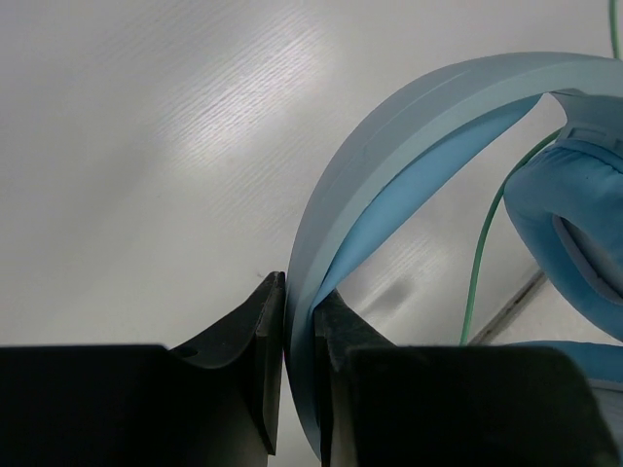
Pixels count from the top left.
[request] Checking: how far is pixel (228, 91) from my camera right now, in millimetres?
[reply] 328 mm
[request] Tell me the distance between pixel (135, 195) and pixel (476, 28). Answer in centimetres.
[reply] 36.4 cm
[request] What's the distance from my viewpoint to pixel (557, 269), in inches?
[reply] 6.9 in
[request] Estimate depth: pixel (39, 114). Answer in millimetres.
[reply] 296 mm
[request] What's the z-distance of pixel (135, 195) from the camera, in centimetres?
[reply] 31.1 cm
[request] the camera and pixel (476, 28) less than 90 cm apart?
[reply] Yes
